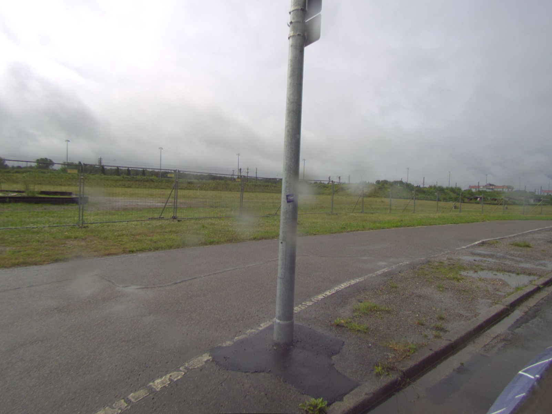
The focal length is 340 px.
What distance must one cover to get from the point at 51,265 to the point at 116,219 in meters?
7.86

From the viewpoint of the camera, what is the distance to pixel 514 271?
7.40 m

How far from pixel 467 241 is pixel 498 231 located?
5259mm

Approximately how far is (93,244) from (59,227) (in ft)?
12.5

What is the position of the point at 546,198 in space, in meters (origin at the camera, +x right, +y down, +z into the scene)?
(29.06, -0.91, 38.74)

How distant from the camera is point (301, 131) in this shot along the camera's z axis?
3.22 metres

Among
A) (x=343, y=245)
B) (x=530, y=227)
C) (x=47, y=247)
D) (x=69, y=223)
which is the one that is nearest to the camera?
(x=47, y=247)

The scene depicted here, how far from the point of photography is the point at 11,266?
5147 millimetres

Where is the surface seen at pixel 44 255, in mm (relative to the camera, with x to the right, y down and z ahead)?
(-4143, 837, 5893)

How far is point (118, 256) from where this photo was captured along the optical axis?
6.23 m

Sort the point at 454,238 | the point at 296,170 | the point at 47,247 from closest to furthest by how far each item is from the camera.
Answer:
the point at 296,170 < the point at 47,247 < the point at 454,238

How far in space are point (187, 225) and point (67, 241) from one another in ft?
13.7

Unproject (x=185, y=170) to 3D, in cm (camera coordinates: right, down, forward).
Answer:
(-357, -139, 1330)

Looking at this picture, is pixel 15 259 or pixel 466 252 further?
pixel 466 252

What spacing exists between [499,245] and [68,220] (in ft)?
48.5

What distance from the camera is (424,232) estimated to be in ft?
44.6

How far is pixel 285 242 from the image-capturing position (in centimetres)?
877

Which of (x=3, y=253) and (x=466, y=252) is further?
(x=466, y=252)

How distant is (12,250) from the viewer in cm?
600

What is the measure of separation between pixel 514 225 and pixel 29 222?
22953mm

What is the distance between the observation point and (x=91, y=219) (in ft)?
42.1

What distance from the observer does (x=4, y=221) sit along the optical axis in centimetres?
1072

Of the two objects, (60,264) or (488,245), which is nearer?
(60,264)
